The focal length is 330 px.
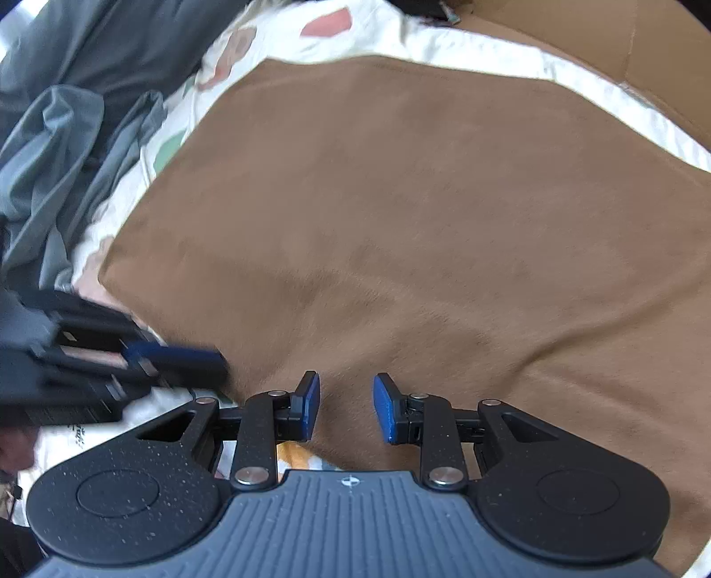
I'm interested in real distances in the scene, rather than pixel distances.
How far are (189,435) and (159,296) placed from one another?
0.715 ft

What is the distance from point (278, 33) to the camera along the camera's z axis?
348mm

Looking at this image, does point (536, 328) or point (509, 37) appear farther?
point (509, 37)

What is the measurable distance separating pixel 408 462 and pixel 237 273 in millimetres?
170

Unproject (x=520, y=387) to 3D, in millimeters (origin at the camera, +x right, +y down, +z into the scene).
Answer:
(86, 46, 151)

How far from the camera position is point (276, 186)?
25.6 cm

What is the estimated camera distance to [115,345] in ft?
0.517

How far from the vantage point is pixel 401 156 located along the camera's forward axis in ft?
0.769

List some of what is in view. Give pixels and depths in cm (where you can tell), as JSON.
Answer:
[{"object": "cardboard box", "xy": [622, 40]}, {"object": "plain brown garment", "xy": [422, 222], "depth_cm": 20.6}]

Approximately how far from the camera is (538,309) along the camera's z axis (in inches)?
6.49

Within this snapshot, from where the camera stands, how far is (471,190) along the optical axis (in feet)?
0.682

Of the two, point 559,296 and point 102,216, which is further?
point 102,216

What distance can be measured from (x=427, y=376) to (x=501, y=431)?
97mm

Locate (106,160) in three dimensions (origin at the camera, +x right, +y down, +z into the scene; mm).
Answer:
(-374, -210, 365)

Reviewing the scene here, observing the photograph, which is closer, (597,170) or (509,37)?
(597,170)

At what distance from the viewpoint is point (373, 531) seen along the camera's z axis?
0.043 m

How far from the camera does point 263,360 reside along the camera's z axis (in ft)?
0.635

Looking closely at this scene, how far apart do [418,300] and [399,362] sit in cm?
3.7
